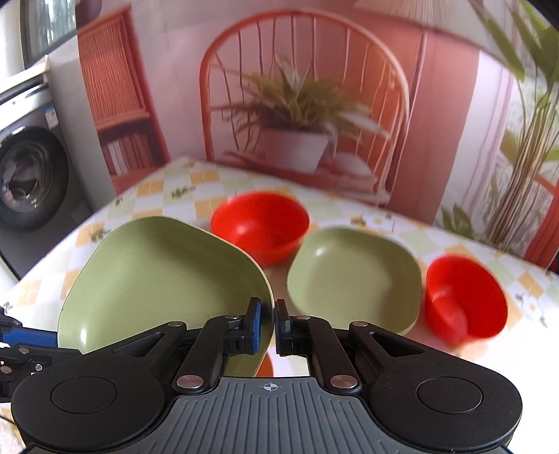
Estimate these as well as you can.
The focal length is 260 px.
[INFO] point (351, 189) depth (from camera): 538 mm
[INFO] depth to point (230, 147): 576 mm
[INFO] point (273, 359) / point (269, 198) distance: 211 mm
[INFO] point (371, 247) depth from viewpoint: 323 mm
